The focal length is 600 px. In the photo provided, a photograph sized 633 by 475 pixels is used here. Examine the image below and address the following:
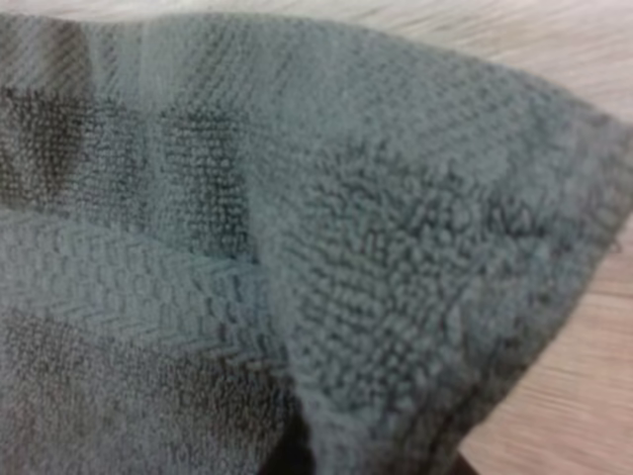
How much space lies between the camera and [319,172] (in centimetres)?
11.5

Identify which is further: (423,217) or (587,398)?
(587,398)

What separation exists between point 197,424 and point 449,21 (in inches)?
4.32

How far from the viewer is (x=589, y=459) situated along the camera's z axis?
138 millimetres

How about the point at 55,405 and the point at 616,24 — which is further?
the point at 55,405

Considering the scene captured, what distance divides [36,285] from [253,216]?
6.8cm

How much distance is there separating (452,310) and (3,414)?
0.447ft

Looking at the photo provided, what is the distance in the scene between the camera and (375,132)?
0.110 metres

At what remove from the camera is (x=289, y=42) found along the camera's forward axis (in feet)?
0.417

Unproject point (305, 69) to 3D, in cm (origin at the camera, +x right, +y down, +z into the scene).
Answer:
(-0.4, -3.7, 12.5)

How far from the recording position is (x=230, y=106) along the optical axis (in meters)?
0.133

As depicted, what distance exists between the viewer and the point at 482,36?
0.412 ft

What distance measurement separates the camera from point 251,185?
0.131 metres

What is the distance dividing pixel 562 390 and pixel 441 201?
62mm

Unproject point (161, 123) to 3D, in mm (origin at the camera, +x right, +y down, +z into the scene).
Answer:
(-37, -29, 140)

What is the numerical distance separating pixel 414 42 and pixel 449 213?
0.132ft

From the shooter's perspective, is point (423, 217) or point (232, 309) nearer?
point (423, 217)

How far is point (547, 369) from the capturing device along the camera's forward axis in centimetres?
13.7

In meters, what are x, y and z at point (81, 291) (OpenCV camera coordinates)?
(-0.061, 0.011, 0.154)

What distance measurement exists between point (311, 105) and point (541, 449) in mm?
94

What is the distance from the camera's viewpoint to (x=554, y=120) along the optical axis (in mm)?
106
